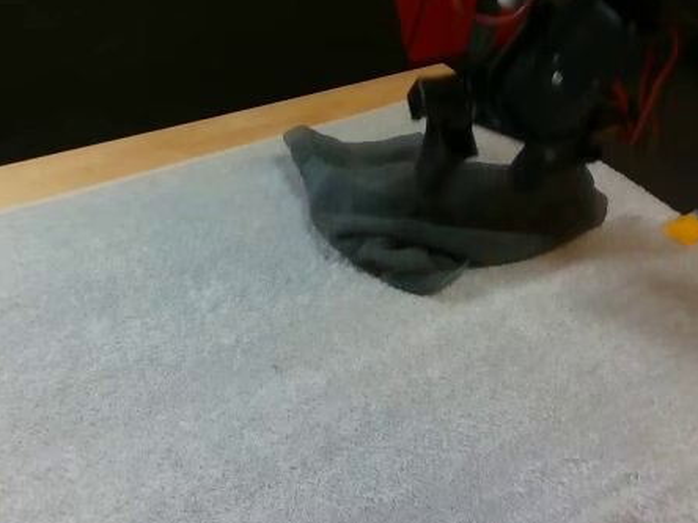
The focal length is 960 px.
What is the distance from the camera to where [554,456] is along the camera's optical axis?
573 mm

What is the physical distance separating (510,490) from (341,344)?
0.515ft

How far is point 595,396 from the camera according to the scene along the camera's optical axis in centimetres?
62.2

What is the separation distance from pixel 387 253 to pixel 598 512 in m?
0.232

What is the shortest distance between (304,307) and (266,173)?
17.3cm

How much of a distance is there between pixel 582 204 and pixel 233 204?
267mm

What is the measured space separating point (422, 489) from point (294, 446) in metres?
0.079

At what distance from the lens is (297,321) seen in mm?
659

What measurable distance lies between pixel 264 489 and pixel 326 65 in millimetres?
711

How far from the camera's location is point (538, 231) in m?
0.691

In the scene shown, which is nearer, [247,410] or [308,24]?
[247,410]

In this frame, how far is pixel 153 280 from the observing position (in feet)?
2.192

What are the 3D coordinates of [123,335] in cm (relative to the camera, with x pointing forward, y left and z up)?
(62.1, 14.7, -4.8)

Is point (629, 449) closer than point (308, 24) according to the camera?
Yes

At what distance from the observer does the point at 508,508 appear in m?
0.539

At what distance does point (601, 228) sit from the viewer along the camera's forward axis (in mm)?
741

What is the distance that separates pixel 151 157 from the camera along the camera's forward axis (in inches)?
31.22

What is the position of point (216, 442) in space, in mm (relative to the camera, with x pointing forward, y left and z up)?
(559, 78, -106)

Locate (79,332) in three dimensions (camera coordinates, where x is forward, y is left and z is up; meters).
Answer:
(0.616, 0.174, -0.046)

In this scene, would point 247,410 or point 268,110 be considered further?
point 268,110

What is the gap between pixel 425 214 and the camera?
26.48 inches
